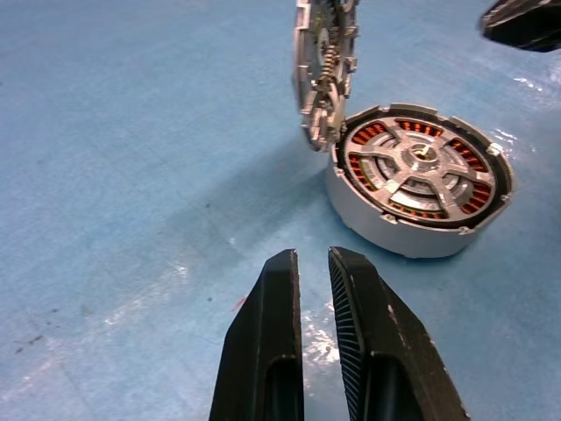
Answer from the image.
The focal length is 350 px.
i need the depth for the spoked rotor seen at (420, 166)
17.6 cm
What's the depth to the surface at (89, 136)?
22.0 cm
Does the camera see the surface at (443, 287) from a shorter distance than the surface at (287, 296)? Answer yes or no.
no
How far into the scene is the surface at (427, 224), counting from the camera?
16.2 cm
